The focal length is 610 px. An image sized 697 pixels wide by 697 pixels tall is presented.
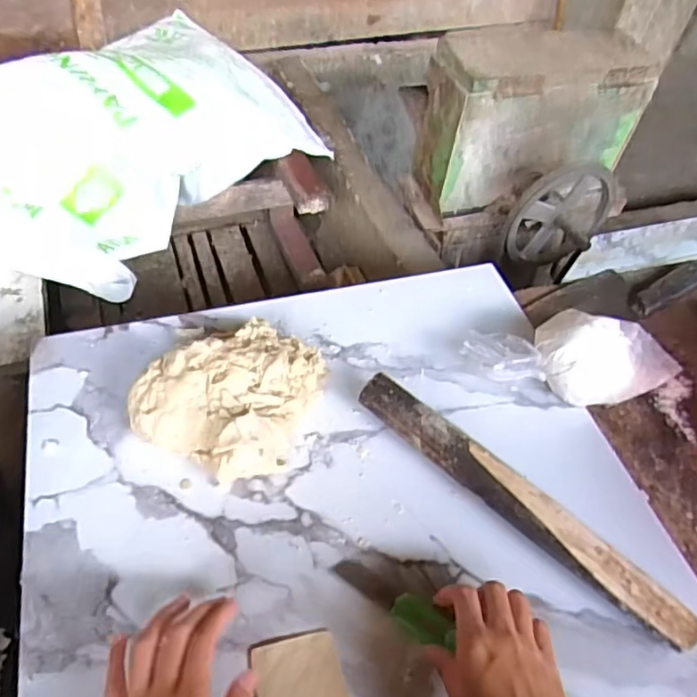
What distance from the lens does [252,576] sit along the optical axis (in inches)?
18.04

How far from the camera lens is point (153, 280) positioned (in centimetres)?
118.4

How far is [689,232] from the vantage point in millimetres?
2019

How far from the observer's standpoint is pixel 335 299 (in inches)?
25.51

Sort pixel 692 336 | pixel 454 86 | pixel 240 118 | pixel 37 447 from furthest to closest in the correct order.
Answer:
pixel 240 118 > pixel 454 86 > pixel 692 336 > pixel 37 447

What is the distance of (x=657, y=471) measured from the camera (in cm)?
55.2

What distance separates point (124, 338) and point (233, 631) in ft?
0.987

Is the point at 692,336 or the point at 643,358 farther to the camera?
the point at 692,336

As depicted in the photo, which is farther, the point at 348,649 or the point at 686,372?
the point at 686,372

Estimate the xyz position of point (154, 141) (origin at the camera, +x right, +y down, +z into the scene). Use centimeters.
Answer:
(-29.8, -31.9, 93.3)

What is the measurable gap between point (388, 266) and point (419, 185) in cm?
14.8

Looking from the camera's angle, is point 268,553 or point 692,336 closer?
point 268,553

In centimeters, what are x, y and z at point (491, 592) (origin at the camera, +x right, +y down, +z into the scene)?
(9.8, 16.8, 41.7)

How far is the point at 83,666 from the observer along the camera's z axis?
410 mm

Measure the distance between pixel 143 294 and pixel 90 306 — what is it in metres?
0.132

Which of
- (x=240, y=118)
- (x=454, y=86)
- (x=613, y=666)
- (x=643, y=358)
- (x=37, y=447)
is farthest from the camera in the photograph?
(x=240, y=118)

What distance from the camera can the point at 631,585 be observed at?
0.445 metres

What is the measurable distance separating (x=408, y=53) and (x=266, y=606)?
1.561 metres

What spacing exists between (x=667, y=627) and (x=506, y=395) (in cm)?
22.8

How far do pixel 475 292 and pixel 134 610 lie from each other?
45.0cm

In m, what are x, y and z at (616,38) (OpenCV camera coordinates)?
(0.433, -0.501, 0.981)

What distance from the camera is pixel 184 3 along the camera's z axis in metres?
1.359

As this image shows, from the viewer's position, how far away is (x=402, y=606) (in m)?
0.442
